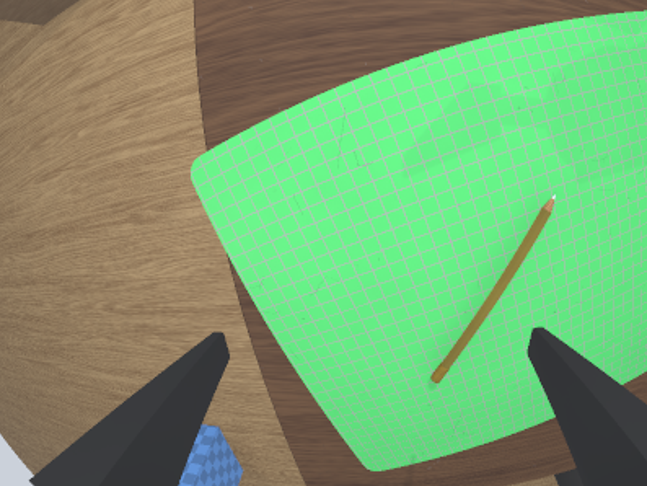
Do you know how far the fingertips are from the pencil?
approximately 12.4 cm
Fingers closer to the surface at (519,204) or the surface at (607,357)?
the surface at (519,204)
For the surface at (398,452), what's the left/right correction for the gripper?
right: 2.0 cm
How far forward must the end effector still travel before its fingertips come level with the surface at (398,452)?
approximately 10.2 cm
